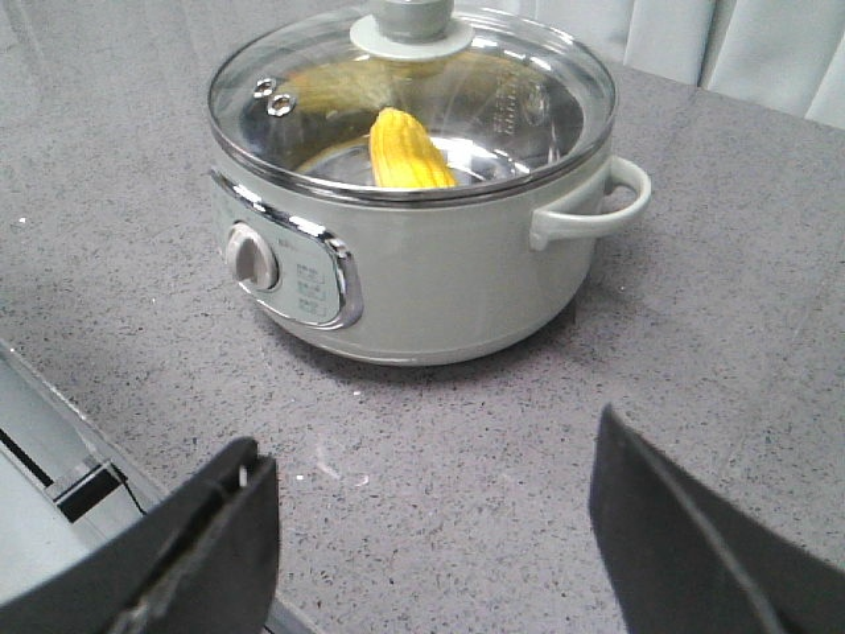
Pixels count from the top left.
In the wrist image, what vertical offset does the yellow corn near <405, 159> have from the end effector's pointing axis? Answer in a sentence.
Aligning the fingers with the yellow corn near <405, 159>, as seen in the wrist camera, takes a vertical move of 1.0 cm up.

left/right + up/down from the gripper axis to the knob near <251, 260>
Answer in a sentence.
The sideways and vertical offset from the gripper's axis to the knob near <251, 260> is 9.6 cm left and 3.3 cm down.

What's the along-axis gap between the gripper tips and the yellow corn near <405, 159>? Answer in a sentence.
For the fingertips to be even with the yellow corn near <405, 159>, the arm must advance 32.2 cm.

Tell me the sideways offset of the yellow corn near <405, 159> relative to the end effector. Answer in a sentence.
For the fingers to line up with the yellow corn near <405, 159>, the hand should shift 1.3 cm left.

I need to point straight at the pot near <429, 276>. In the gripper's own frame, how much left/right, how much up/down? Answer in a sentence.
Aligning the claw with the pot near <429, 276> in gripper coordinates takes 0.1 cm right and 3.4 cm down.

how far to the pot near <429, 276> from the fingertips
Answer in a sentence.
The gap from the gripper tips to the pot near <429, 276> is around 22.0 cm.

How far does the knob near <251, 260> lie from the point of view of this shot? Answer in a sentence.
In camera coordinates, the knob near <251, 260> has a depth of 35.4 cm.

